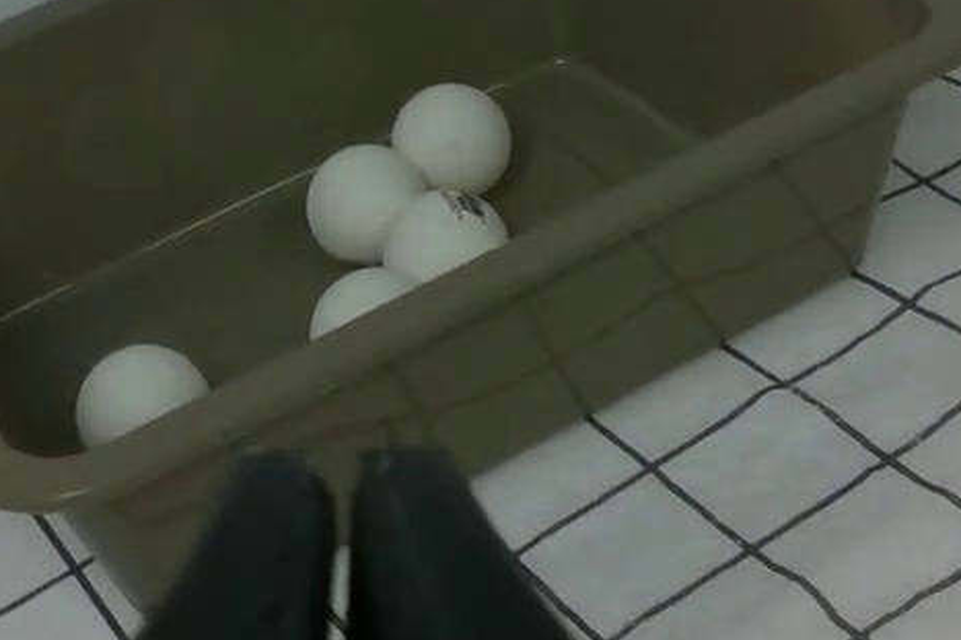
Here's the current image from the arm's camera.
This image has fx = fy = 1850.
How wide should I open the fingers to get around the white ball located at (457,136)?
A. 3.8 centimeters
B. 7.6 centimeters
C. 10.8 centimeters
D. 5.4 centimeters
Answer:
A
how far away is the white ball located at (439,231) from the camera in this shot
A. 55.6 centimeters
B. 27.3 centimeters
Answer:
A
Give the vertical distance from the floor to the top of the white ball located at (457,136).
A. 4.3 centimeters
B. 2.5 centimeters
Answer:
A
